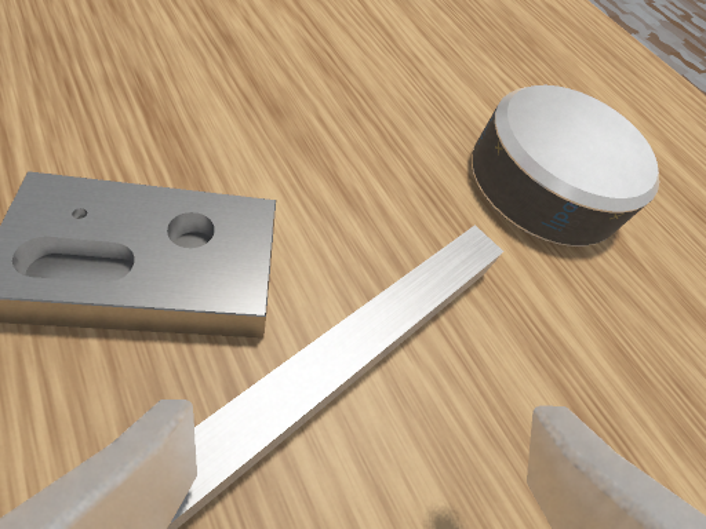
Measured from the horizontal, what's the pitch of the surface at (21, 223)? 0°
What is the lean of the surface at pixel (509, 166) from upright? 2°
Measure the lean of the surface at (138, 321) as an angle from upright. 0°
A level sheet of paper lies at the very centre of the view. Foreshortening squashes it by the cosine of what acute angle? 35°
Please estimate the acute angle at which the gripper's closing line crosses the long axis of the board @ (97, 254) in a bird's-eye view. 3°
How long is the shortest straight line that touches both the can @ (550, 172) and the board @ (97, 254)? 11 cm
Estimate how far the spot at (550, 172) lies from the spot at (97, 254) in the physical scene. 18 cm
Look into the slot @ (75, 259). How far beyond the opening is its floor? 1 cm
